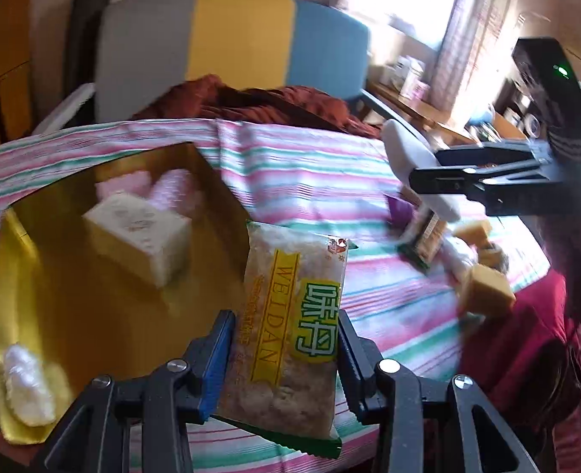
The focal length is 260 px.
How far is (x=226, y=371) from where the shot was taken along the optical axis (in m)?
0.090

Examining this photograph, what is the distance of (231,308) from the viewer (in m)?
0.227

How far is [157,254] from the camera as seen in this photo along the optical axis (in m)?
0.188

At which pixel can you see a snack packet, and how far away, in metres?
[292,323], 0.099 metres

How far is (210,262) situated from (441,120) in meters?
1.471

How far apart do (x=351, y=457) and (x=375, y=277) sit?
196 mm

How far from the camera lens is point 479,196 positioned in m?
0.120

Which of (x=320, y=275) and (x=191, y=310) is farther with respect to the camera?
(x=191, y=310)

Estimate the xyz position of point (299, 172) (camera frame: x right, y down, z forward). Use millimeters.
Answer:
(14, -101, 401)

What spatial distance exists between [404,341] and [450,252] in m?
0.177

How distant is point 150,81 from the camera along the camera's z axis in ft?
2.454

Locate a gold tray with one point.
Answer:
[88, 315]

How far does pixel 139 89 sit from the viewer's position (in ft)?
2.452

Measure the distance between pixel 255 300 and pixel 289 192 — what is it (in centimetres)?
26.4

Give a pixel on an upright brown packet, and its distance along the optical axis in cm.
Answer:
(426, 234), 33.2 cm

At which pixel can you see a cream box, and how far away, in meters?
(139, 238), 0.190 meters

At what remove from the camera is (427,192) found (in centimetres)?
16.2

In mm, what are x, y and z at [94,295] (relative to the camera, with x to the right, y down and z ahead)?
(-190, 55, 196)

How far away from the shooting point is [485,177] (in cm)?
12.2

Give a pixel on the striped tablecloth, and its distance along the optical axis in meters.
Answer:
[322,170], 0.427 meters

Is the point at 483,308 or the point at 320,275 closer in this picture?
the point at 320,275

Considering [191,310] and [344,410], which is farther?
[191,310]
